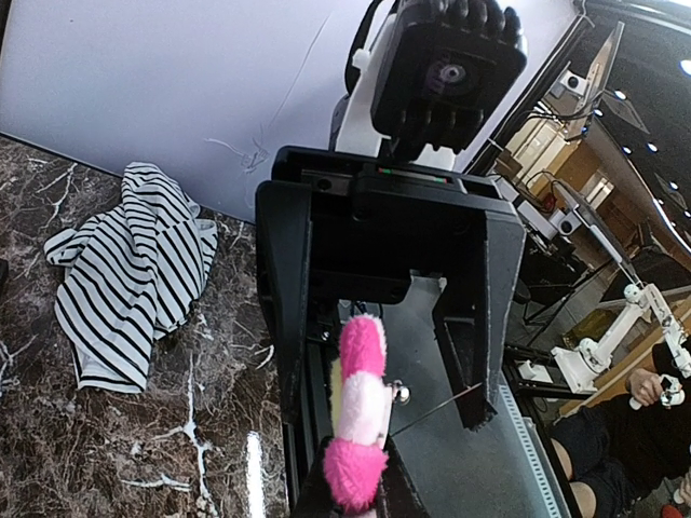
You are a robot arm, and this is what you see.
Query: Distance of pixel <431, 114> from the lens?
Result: 11.6 cm.
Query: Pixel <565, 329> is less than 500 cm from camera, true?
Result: Yes.
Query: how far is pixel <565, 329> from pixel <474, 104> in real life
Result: 453.2 cm.
